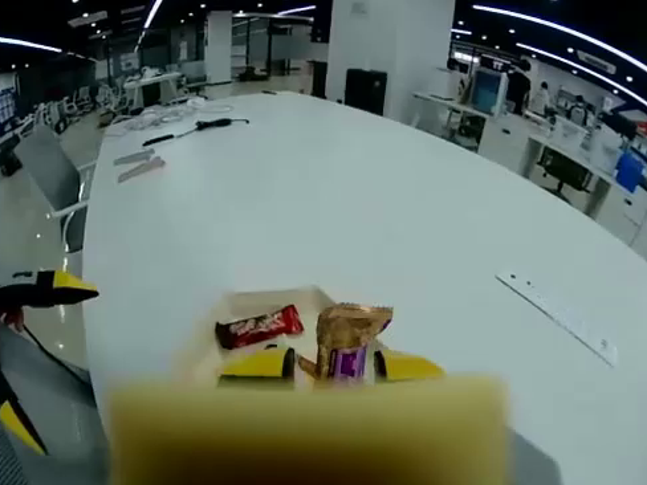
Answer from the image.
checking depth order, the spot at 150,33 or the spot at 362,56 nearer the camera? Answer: The spot at 362,56
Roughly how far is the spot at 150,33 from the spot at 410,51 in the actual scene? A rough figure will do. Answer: 5.0 meters
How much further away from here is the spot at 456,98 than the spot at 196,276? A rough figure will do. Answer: 1.8 meters
